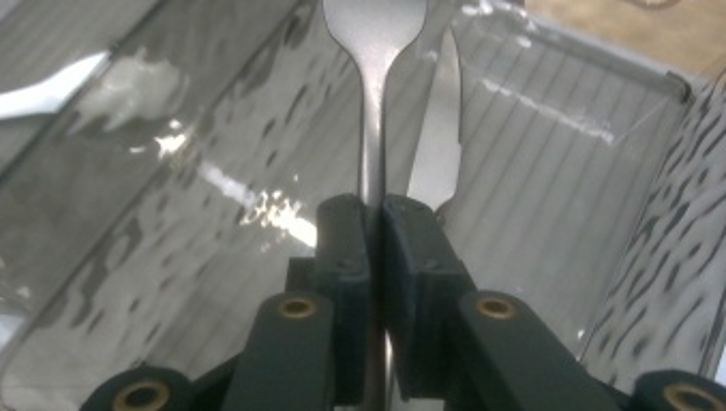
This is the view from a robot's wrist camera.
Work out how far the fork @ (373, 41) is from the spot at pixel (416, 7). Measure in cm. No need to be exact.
1 cm
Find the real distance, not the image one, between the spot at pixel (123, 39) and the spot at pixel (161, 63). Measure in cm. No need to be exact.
2 cm
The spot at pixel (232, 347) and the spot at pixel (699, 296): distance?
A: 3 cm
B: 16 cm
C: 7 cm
B
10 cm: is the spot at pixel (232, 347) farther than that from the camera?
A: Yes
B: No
A
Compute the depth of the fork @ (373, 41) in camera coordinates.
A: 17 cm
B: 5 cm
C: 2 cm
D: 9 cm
D
